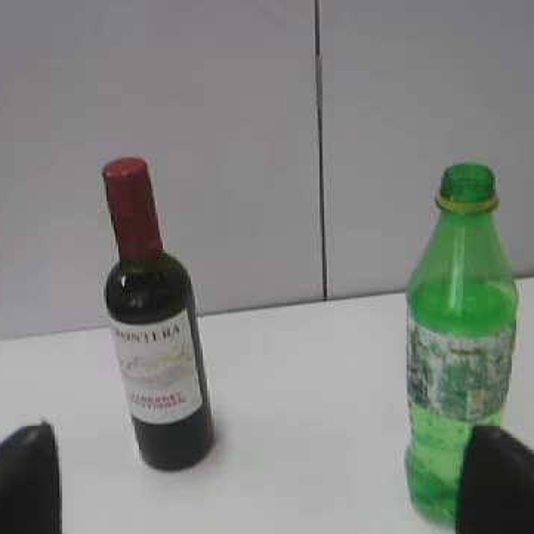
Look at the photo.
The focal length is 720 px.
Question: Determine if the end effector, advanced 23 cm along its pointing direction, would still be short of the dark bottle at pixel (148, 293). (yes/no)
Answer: yes

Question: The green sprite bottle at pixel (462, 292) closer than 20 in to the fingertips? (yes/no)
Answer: yes

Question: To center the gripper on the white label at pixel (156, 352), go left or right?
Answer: left

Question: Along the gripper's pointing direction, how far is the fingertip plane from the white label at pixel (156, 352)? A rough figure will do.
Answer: 0.35 m

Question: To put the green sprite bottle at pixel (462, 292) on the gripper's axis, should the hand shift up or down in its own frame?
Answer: down

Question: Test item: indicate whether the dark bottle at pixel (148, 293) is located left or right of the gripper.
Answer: left

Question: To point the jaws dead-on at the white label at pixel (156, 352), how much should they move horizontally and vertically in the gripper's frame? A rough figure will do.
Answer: left 0.06 m; down 0.14 m

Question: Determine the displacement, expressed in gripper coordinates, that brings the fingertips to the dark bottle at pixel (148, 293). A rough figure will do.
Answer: left 0.07 m; down 0.10 m; forward 0.35 m

